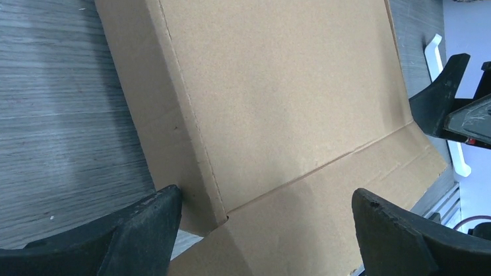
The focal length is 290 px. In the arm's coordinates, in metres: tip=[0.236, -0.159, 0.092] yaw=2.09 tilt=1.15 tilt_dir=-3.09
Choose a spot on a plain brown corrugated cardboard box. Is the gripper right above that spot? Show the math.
Plain brown corrugated cardboard box: pixel (261, 77)
Going straight down, the gripper lands at: (259, 190)
Offset right in the image ≈ 0.006 m
Offset up in the image ≈ 0.065 m
Image right, in the arm's axes = (cos(yaw), sin(yaw)) = (cos(2.09), sin(2.09)) = (-0.496, 0.868)
Image up, in the arm's axes = (-sin(yaw), cos(yaw)) = (-0.868, -0.496)
Move = offset right × image right + offset up × image up = 0.006 × (-0.496, 0.868) + 0.065 × (-0.868, -0.496) = (-0.059, -0.027) m
Goal = tip + move = (0.236, -0.159) + (-0.059, -0.027) = (0.177, -0.186) m
Length of the move = √((-0.059)² + (-0.027)²) = 0.065 m
Lined up (within 0.02 m)? 0.065 ≥ 0.02, so no
